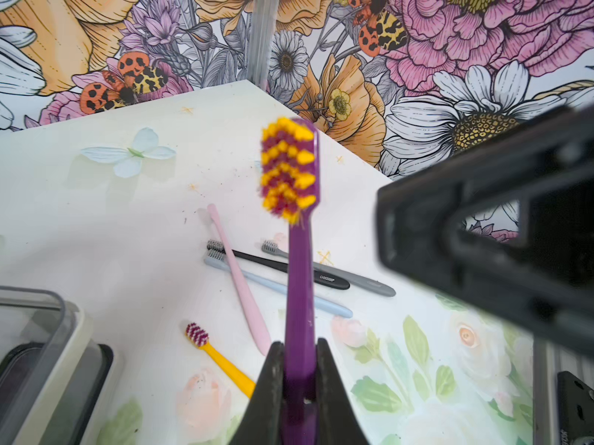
Input: Tell me how far into the scene the spot at pixel (545,50) sits, measured from the camera.
Output: 342 mm
Input: Please estimate how far the spot at pixel (332,237) lies from the spot at pixel (257,251).
Output: 116 mm
Input: Tell me how far it is between the spot at pixel (393,141) and the spot at pixel (51,339).
Output: 569 mm
Input: Is the spot at pixel (393,141) nearer to the point the photo was taken from than the spot at pixel (257,251)? (Y/N)
Output: N
Input: Depth of the spot at pixel (5,151) minus depth of the spot at pixel (51,339)?
Output: 183 mm
Input: Give the depth of the spot at pixel (538,385) relative to the camera.
Output: 308 mm
Input: How far off is the spot at pixel (332,237) from whoever took this picture?
Output: 373 mm
